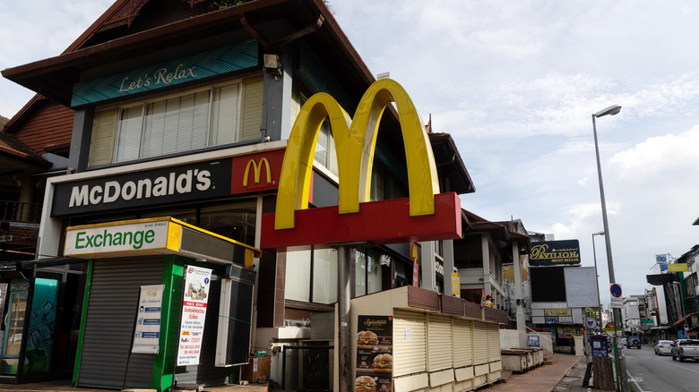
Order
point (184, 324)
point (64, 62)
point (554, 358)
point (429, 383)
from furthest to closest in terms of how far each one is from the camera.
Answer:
1. point (554, 358)
2. point (64, 62)
3. point (429, 383)
4. point (184, 324)

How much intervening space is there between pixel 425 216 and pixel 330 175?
563 centimetres

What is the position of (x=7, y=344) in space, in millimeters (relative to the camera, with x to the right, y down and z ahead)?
(-8586, 3725, 12805)

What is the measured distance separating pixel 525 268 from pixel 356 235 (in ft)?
212

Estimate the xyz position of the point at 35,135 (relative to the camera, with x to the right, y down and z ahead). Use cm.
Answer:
(-1431, -276, 2323)

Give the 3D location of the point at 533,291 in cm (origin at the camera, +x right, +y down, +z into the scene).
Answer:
(2343, 1214, 6488)

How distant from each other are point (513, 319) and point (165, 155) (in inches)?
1686

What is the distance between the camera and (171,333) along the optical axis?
10.4 m

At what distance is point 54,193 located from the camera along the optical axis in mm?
16281

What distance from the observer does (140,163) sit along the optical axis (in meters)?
15.4

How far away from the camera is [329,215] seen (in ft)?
36.1

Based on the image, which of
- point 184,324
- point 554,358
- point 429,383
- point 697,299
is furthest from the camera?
point 697,299

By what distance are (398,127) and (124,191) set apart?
1056 cm

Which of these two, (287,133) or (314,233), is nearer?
(314,233)

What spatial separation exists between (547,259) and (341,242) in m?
67.7

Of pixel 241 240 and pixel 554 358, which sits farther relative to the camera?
pixel 554 358

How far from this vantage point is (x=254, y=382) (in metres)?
11.7

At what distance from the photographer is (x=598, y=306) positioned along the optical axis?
55.2 meters

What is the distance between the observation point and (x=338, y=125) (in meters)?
11.4

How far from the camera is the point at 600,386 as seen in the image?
17312 mm

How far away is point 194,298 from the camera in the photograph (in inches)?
419

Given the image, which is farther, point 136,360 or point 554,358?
point 554,358

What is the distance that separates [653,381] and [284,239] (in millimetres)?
18530
